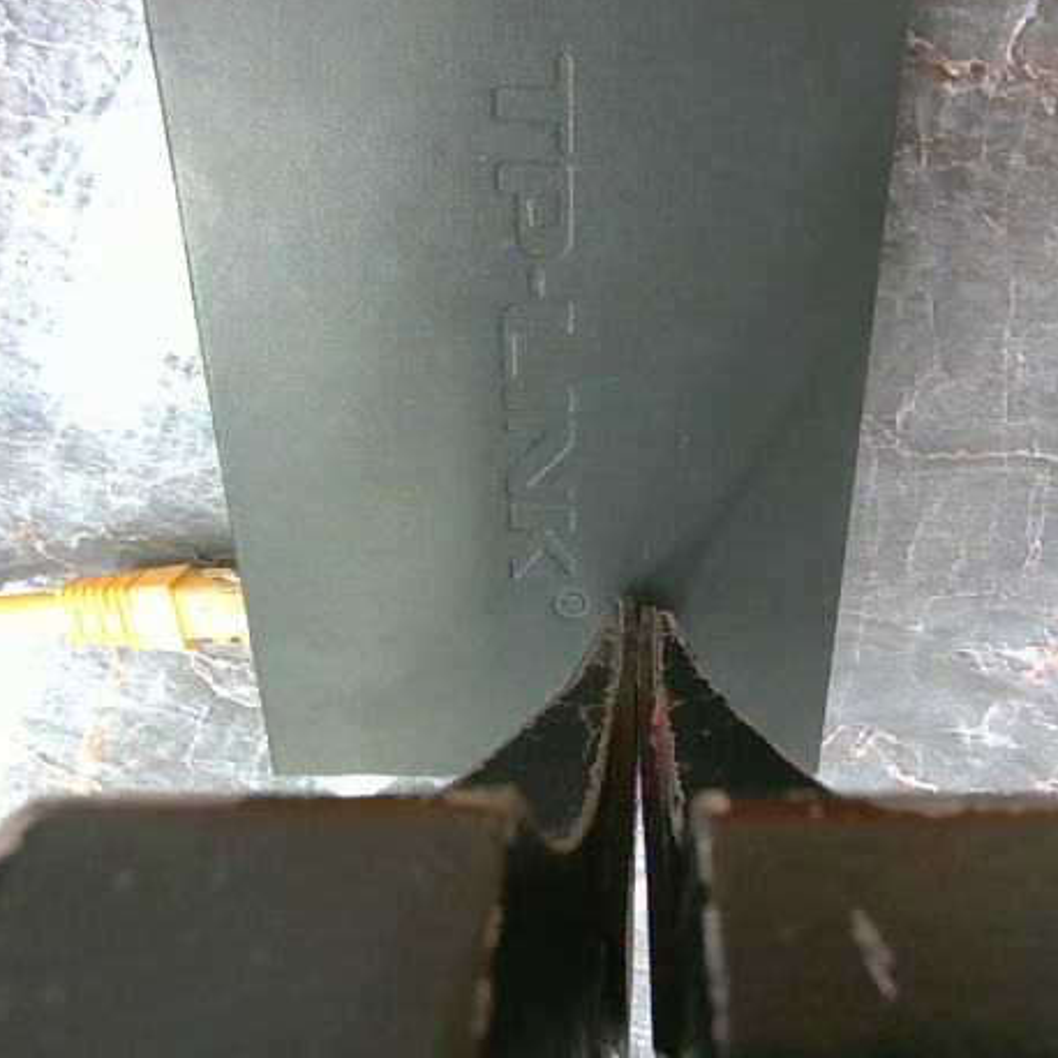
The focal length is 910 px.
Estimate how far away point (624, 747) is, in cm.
9.5
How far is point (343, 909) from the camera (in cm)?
3.2
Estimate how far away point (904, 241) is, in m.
0.15
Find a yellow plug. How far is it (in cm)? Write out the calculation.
Position in the image: (181, 606)
Edge pixels: (82, 578), (82, 643)
Span in pixels = 643 - 578 = 65 px
Physical span ~ 1.2 cm
Depth = focal length * physical span / span in pixels = 910 * 1.2 / 65 = 16.8 cm
